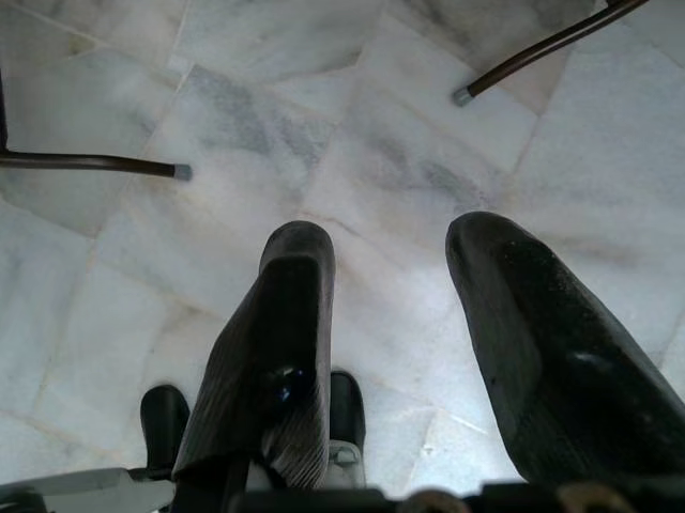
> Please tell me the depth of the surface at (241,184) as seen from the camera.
706 millimetres
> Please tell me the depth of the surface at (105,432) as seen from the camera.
647 millimetres
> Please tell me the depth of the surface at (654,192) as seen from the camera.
683 millimetres
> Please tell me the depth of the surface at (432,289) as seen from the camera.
665 millimetres
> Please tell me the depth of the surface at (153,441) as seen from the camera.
599 millimetres
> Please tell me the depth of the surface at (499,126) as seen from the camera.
704 millimetres
